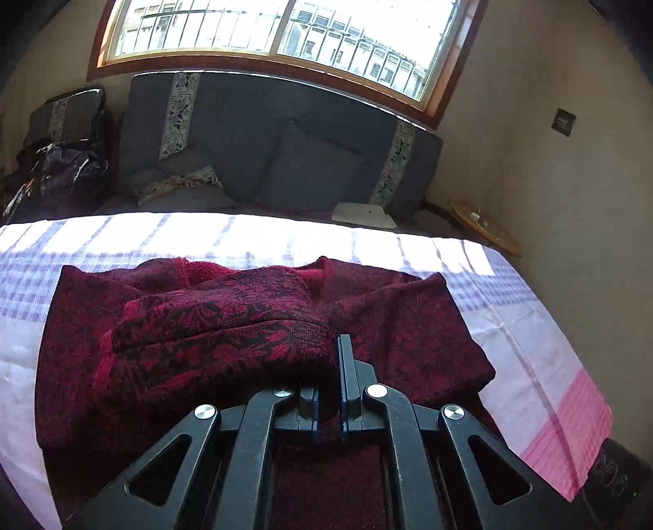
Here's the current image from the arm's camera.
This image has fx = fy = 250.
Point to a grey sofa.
(265, 142)
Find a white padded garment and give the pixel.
Can't see any white padded garment
